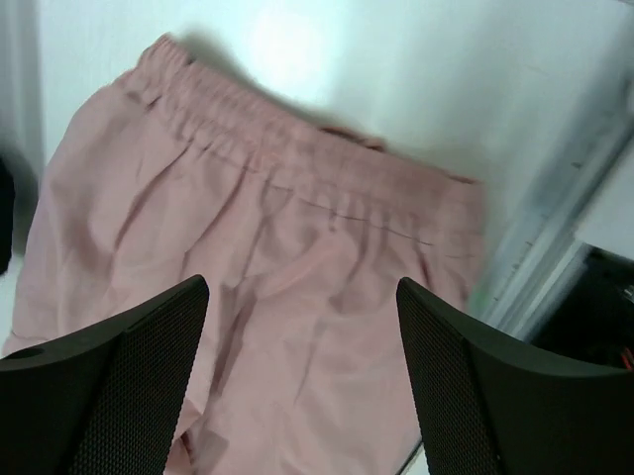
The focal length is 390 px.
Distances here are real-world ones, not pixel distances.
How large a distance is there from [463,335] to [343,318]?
0.206 metres

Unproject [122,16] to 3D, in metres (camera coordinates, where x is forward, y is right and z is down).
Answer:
(0.259, -0.132, -0.154)

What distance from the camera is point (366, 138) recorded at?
0.258m

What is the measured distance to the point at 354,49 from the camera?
0.238 meters

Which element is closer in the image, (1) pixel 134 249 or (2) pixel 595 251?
(2) pixel 595 251

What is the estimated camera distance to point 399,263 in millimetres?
265

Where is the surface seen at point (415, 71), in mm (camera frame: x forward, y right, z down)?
(236, 60, -105)

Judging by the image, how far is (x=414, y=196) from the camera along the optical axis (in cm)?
24.7

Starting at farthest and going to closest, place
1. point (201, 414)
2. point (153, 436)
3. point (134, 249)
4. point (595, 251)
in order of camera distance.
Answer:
point (201, 414) > point (134, 249) > point (595, 251) > point (153, 436)

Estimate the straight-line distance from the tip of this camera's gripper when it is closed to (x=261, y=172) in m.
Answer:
0.131

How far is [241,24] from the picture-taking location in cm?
24.5

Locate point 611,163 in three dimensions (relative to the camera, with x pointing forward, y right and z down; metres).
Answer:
(0.243, 0.186, -0.051)

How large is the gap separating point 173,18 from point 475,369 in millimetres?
277

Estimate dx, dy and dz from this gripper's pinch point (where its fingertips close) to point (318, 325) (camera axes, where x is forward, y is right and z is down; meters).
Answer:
(0.150, 0.007, 0.046)

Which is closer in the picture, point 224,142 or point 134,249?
point 224,142

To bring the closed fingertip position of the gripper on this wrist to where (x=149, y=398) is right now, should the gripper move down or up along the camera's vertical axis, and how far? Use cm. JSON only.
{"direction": "down", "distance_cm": 2.3}

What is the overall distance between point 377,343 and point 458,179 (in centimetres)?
13.7

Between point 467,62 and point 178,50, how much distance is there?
177 mm

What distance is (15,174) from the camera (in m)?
0.332

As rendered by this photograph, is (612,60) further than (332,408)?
No

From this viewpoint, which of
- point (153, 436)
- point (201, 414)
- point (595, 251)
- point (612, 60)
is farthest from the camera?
point (201, 414)

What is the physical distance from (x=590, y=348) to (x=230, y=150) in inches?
11.50

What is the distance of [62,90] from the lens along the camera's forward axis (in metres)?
0.290

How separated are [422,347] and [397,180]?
5.98 inches

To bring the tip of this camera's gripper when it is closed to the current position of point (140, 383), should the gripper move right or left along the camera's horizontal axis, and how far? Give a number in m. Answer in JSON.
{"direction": "left", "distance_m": 0.037}

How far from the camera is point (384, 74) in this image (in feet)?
0.787

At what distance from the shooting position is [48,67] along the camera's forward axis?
0.285 metres
